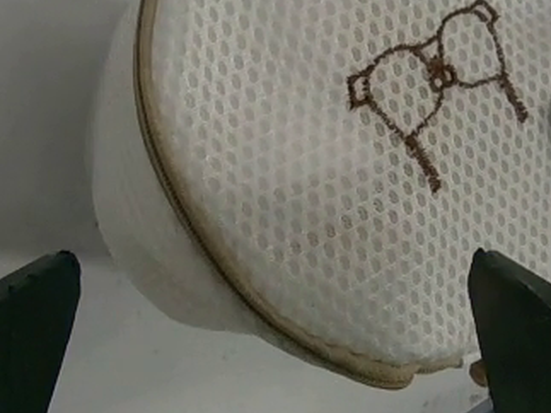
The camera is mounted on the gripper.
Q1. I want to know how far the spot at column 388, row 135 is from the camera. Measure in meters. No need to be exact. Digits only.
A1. 0.17

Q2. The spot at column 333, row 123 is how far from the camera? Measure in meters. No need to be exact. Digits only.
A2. 0.17

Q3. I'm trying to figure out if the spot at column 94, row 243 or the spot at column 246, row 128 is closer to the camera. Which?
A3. spot at column 246, row 128

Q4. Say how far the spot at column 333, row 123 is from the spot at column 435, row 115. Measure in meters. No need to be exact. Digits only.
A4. 0.03

